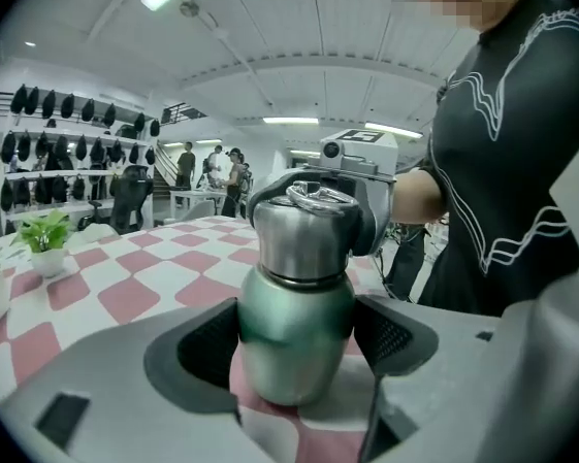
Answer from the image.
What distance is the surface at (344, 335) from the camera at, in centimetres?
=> 8.6 cm
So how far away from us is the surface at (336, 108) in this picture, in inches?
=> 106.0 in
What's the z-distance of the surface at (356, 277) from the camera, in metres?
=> 0.278 m
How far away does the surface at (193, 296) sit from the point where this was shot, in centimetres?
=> 17.7 cm
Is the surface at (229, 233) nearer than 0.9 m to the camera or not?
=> yes
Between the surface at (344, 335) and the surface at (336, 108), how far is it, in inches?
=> 152.4 in
